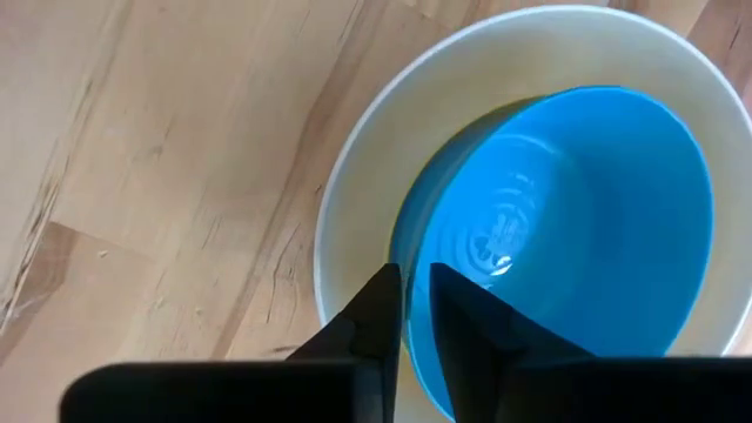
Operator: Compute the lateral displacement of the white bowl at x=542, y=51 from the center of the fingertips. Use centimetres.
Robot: 4.1 centimetres to the right, approximately.
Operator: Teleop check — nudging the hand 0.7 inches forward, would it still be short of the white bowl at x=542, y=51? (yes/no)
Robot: yes
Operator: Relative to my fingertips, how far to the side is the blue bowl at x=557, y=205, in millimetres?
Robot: Roughly 61 millimetres to the right.
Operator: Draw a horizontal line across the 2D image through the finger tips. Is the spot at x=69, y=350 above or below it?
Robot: The spot at x=69, y=350 appears below the finger tips in the 2D image.
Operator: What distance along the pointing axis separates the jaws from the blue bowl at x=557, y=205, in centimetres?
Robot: 5.3 centimetres along the approach axis.
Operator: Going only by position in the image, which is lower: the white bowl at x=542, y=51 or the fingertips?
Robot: In the image, the fingertips appear lower than the white bowl at x=542, y=51.
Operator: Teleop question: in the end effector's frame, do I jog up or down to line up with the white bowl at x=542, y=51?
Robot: You'd move up.
